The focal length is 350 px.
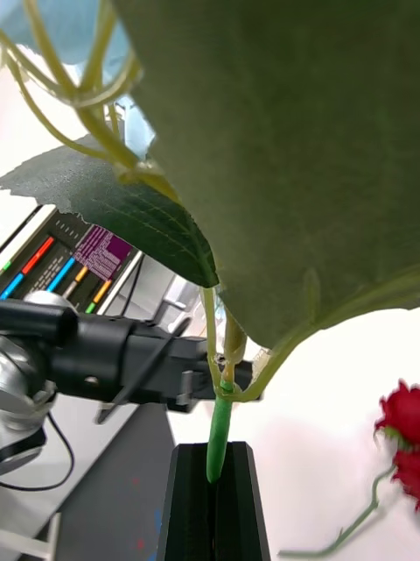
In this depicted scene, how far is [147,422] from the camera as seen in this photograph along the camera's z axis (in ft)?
8.287

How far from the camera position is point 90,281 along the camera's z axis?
6.682ft

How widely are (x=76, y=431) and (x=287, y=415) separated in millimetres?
2495

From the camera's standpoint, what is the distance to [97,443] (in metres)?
2.710

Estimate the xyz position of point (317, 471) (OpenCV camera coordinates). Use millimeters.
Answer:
(163, 277, 499)

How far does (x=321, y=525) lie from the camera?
0.450 m

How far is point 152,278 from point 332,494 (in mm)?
2090

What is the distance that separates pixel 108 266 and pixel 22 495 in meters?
2.019

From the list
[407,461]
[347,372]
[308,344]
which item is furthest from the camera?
[308,344]

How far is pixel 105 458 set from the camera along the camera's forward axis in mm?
2703

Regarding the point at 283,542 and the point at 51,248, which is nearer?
the point at 283,542

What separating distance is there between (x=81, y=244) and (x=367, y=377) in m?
1.845

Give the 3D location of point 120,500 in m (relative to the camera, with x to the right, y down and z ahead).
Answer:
(-0.550, 1.412, 2.196)

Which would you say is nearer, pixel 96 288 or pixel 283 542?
pixel 283 542

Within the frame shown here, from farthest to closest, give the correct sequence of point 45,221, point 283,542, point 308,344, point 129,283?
point 129,283, point 45,221, point 308,344, point 283,542

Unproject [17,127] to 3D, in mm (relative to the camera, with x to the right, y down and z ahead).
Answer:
(-1091, -896, 1979)

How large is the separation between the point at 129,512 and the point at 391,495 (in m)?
2.106

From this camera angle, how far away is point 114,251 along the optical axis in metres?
2.134

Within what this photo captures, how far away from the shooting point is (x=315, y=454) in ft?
1.695

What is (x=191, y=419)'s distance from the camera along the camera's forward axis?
32.17 inches

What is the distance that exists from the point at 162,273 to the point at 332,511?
2106mm

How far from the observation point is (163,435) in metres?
2.262
